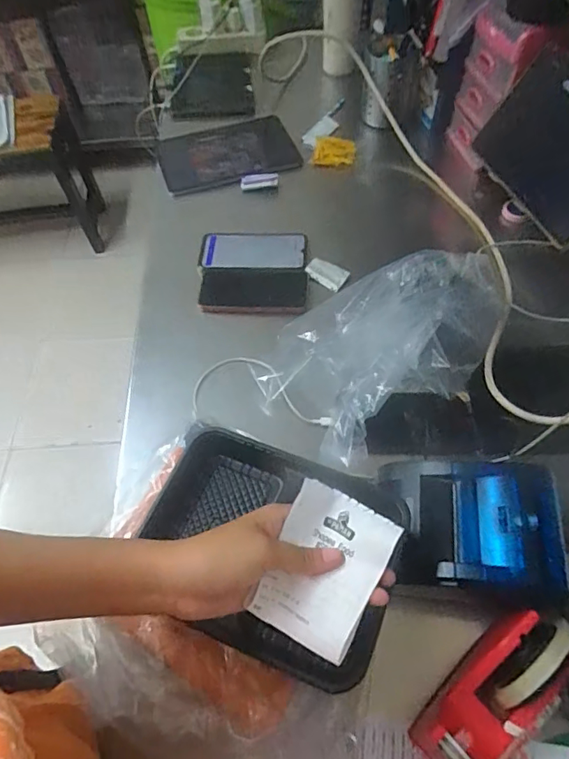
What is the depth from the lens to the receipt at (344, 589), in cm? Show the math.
Edge pixels: (357, 501), (292, 640)
Real span across the view ~ 10.8 cm
Apparent span = sqrt((357 - 292)**2 + (640 - 501)**2) = 153 px
Focal length ~ 500 px
Distance from the camera = focal length * real span / apparent span = 500 * 10.8 / 153 = 35.3 cm
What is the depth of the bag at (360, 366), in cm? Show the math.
Edge pixels: (267, 409), (478, 253)
Real span across the view ~ 34.6 cm
Apparent span = sqrt((478 - 267)**2 + (409 - 253)**2) = 262 px
Distance from the camera = focal length * real span / apparent span = 500 * 34.6 / 262 = 66.0 cm
